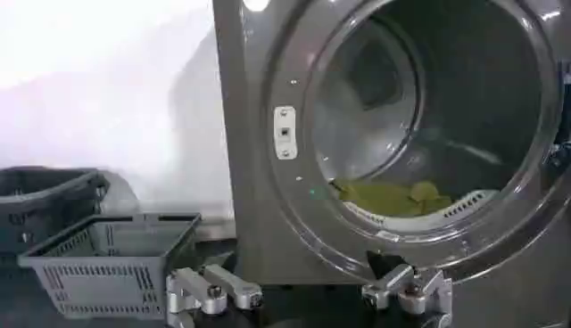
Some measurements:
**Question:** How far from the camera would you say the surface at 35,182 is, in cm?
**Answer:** 67.9 cm

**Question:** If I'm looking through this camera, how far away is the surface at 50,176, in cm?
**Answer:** 67.7 cm

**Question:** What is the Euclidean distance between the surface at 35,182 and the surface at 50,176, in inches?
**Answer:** 1.5 in

